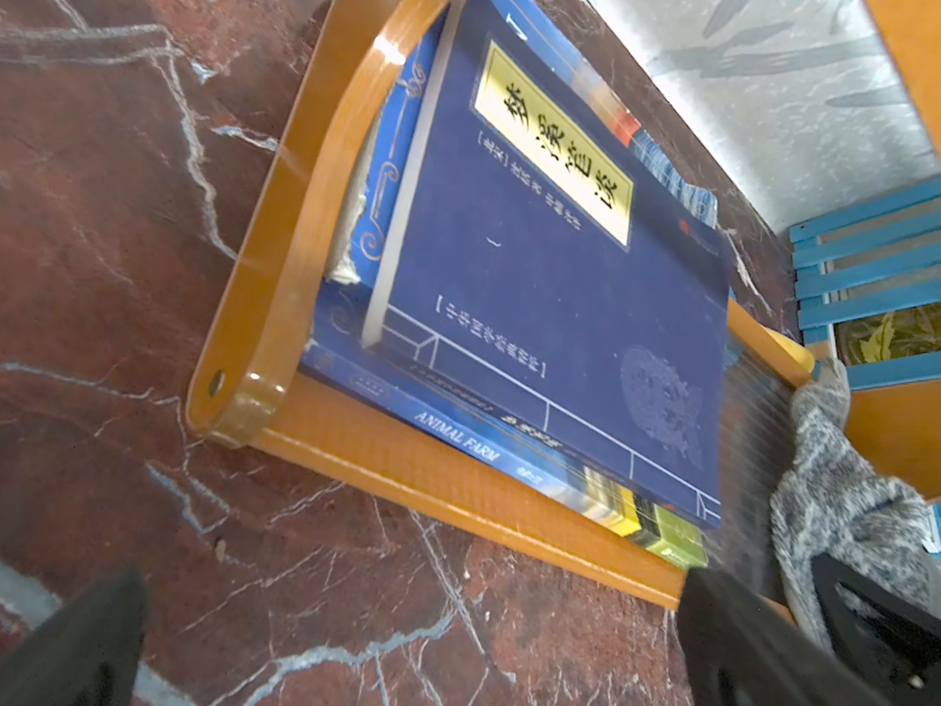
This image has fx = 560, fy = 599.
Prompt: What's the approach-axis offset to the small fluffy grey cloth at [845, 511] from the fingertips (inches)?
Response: Close to 8 in.

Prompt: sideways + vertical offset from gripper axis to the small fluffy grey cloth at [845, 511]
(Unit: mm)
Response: The alignment correction needed for the small fluffy grey cloth at [845, 511] in the tool frame is 285 mm to the right and 203 mm down.

